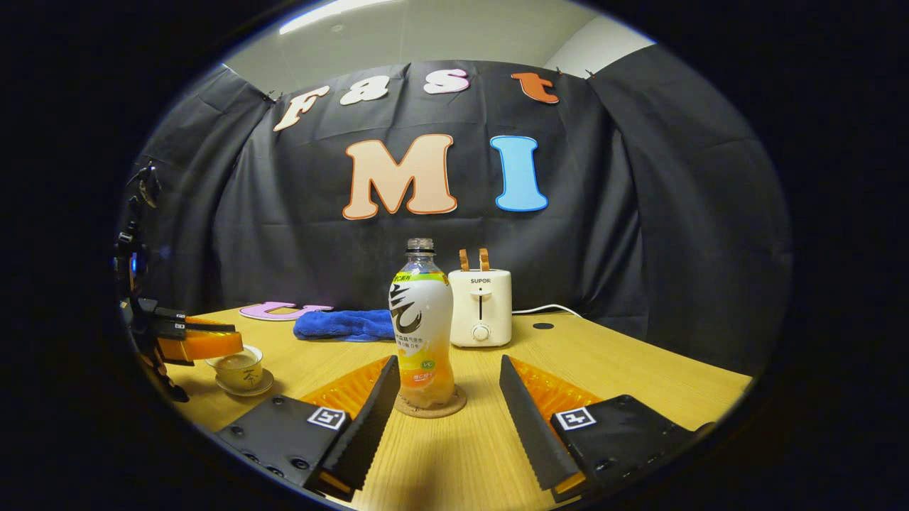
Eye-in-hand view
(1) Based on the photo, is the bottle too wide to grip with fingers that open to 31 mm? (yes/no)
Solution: Yes
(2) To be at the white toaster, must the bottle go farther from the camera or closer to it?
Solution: Farther
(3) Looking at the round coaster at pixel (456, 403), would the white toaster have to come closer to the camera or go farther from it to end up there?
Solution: Closer
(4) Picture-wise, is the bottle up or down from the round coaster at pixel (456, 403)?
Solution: Up
